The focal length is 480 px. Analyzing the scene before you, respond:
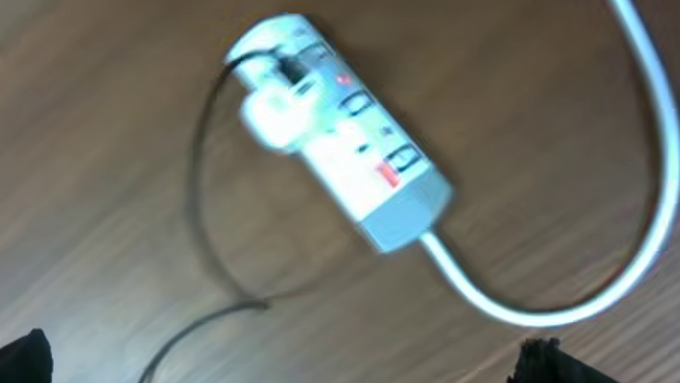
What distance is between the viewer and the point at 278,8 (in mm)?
416

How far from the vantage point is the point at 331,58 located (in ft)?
1.233

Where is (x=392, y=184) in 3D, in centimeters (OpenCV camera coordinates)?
(3.6, -0.5, 34.7)

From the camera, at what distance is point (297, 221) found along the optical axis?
0.380m

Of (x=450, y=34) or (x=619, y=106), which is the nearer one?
(x=619, y=106)

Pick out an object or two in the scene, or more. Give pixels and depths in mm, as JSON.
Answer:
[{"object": "thick white lead", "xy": [673, 141], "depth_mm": 337}, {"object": "white plug", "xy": [276, 113], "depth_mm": 338}]

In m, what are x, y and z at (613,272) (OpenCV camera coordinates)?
(0.176, 0.052, 0.335)

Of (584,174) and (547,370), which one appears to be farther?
(584,174)

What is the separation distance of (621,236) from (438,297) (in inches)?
4.86

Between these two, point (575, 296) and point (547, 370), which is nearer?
point (547, 370)

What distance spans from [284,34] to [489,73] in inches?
6.28

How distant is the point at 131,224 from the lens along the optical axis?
0.408m

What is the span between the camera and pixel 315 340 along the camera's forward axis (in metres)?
0.363

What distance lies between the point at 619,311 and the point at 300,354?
0.215 metres

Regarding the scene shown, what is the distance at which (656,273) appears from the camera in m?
0.330

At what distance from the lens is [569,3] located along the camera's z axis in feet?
1.214

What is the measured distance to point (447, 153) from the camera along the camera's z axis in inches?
14.47

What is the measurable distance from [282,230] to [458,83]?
6.90 inches
